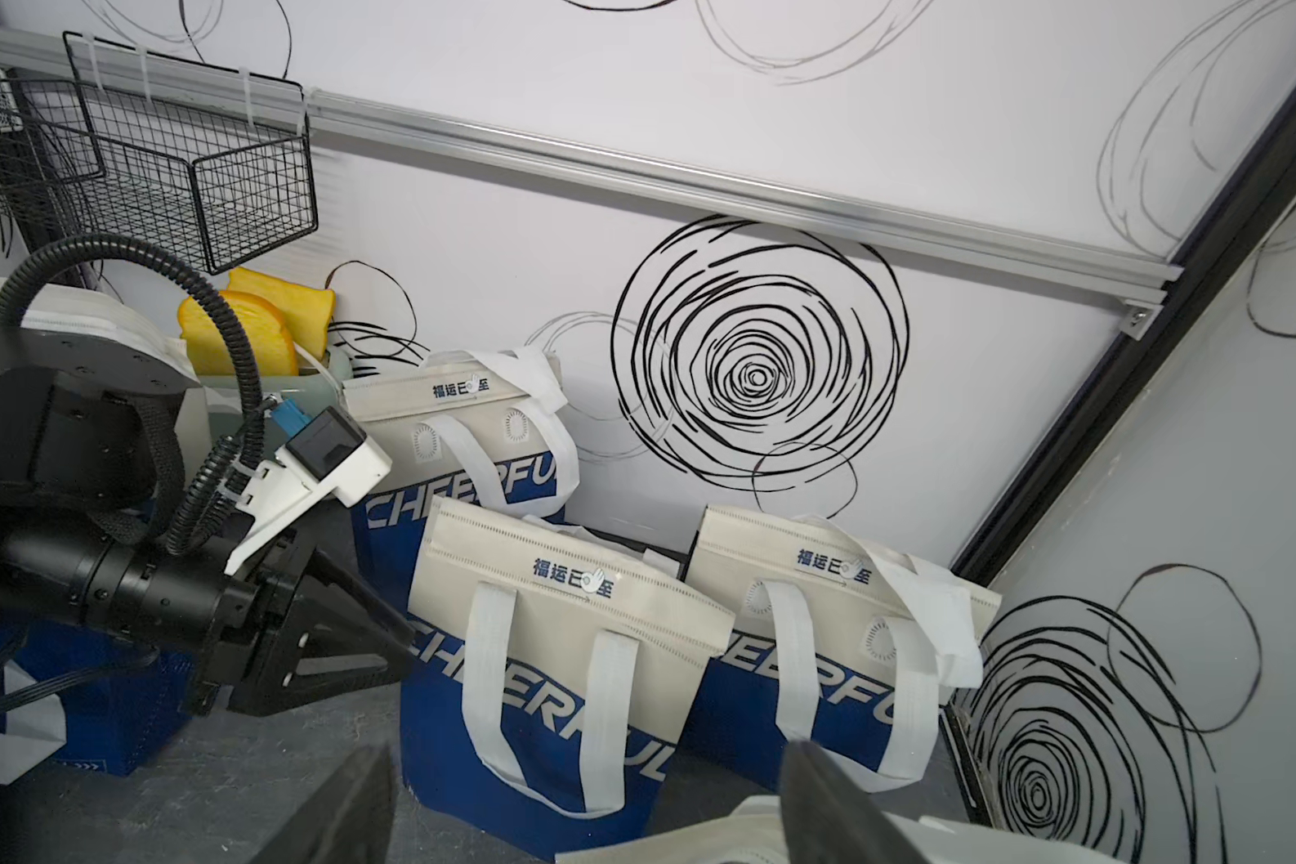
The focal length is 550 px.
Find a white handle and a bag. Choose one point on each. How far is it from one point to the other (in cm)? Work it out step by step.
White handle: pixel (612, 667), depth ≈ 30.5 cm
Bag: pixel (568, 643), depth ≈ 31.5 cm
Gap in the image plane ≈ 2.7 cm
Depth gap = 31.5 - 30.5 = 1.0 cm
Distance = √(gap in the image plane² + depth gap²) = √(2.7² + 1.0²) = 2.9 cm
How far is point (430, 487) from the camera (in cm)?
47.6
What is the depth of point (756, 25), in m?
0.460
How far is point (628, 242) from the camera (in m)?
0.580
